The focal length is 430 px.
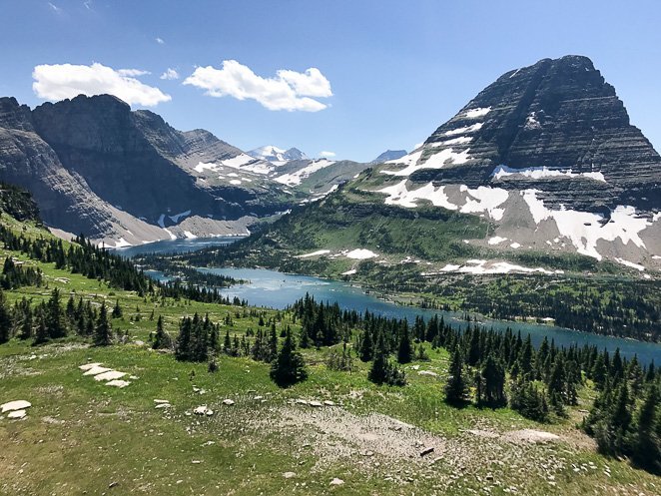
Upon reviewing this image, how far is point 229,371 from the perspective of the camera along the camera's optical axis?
52.7 meters

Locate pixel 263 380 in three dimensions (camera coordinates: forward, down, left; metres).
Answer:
(51.12, 15.86, 8.05)

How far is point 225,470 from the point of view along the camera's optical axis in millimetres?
31734

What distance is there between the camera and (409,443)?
39.3 metres

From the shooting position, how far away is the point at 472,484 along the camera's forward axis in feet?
109

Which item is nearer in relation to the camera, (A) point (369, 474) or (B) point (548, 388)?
(A) point (369, 474)

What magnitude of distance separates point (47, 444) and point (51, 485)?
18.3 ft

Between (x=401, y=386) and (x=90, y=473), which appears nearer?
(x=90, y=473)

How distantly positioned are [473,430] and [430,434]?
5.56 meters

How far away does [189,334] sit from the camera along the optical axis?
189 feet

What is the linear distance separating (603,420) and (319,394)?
30.8 metres

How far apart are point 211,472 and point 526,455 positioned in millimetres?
28142

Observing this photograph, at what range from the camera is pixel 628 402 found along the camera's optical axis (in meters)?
46.5

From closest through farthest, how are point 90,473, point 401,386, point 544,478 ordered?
point 90,473, point 544,478, point 401,386

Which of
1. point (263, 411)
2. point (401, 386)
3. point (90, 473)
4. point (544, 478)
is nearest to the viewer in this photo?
point (90, 473)

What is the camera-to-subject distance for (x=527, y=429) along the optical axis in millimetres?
46656

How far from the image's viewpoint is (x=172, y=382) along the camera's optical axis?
4728 cm

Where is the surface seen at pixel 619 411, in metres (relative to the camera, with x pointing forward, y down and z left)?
(45.00, 17.21, -30.38)

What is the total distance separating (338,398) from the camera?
48.9 m

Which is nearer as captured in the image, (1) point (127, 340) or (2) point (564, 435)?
(2) point (564, 435)

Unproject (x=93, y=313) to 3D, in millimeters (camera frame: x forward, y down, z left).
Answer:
(79500, 12238, 44038)

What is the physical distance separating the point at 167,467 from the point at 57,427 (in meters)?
11.9

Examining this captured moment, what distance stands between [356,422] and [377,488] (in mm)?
11608
